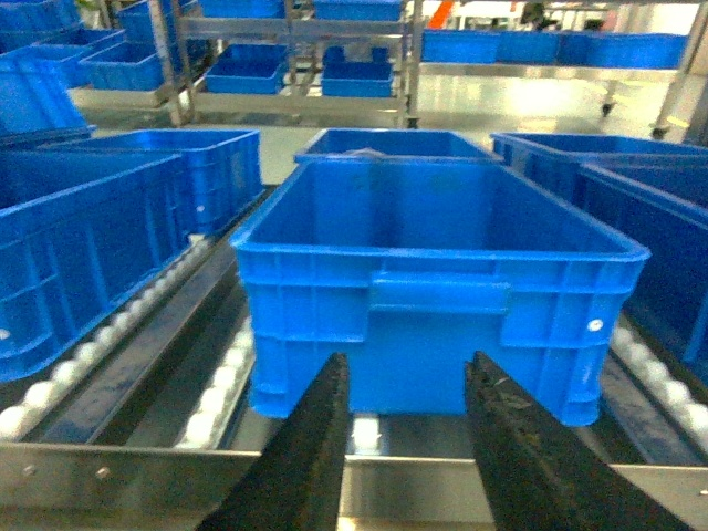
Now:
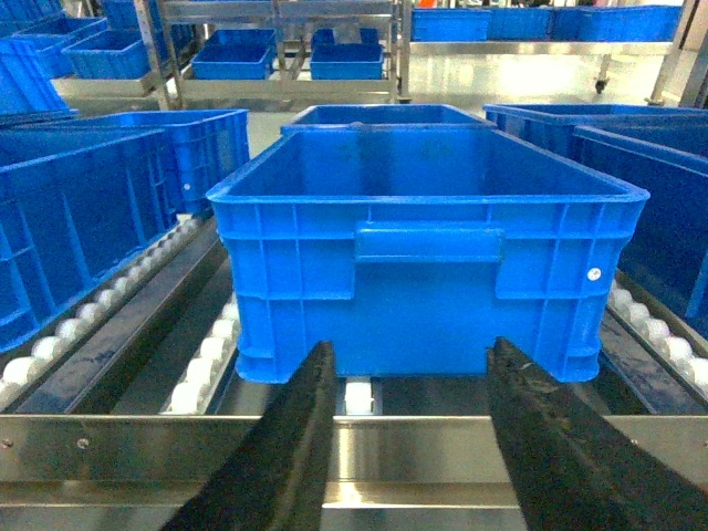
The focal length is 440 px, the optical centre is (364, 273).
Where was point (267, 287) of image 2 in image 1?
[283, 328]
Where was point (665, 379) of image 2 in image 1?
[662, 427]
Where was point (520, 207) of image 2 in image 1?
[526, 263]
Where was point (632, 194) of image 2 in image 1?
[632, 252]
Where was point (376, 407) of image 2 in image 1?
[383, 445]
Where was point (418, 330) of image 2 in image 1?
[426, 372]
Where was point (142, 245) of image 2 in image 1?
[156, 266]
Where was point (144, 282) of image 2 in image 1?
[159, 306]
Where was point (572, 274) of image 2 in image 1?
[574, 325]
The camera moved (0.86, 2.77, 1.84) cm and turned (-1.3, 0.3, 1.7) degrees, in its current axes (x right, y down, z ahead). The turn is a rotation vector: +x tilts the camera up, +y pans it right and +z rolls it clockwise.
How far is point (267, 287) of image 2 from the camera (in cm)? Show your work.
In image 1: (283, 328)
Lens distortion: small
Corrected for the turn = (283, 328) rotated by (1.3, -0.3, -1.7) degrees = (282, 320)
Disparity in y = 320 - 287 = 33 px
Pixels from centre = 320 - 273 = 47 px
Depth = (focal length × move down - pixels from centre × move ahead) / disparity = (440 × 2.77 - 47 × 1.84) / 33 = (1218.8 - 86.48) / 33 = 1132.32 / 33 = 34.3 cm
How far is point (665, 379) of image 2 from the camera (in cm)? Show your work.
In image 1: (662, 427)
Lens distortion: small
Corrected for the turn = (662, 427) rotated by (1.3, -0.3, -1.7) degrees = (661, 407)
Disparity in y = 407 - 379 = 28 px
Pixels from centre = 407 - 273 = 134 px
Depth = (focal length × move down - pixels from centre × move ahead) / disparity = (440 × 2.77 - 134 × 1.84) / 28 = (1218.8 - 246.56) / 28 = 972.24 / 28 = 34.7 cm
